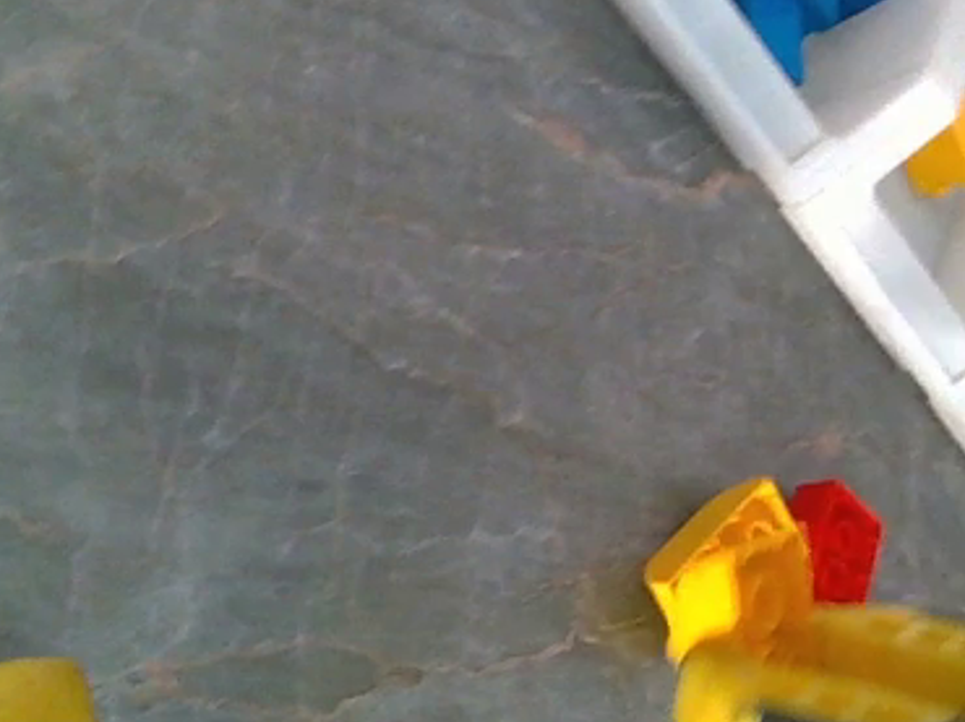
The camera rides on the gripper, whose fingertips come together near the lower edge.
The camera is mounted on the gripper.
Input: Tell me which way, left or right, the TCP should go for the blue lego located at 765,3.
A. left B. right
Output: B.
Input: Please tell me the depth of the blue lego located at 765,3 as seen from the camera.
A. 393 millimeters B. 850 millimeters
Output: A.
